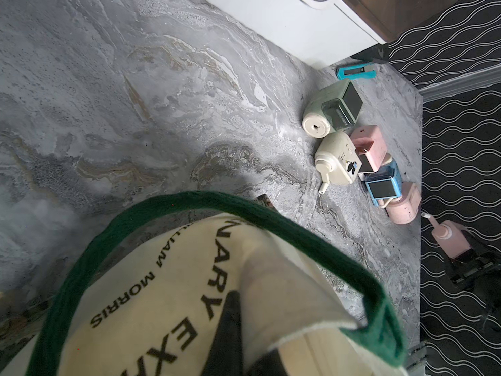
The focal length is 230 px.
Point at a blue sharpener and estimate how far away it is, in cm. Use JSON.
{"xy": [382, 180], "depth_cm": 47.0}
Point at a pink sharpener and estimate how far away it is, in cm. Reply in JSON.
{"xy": [367, 137], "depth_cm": 45.3}
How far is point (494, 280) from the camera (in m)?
0.469
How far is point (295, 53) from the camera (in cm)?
38.4
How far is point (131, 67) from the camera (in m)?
0.256
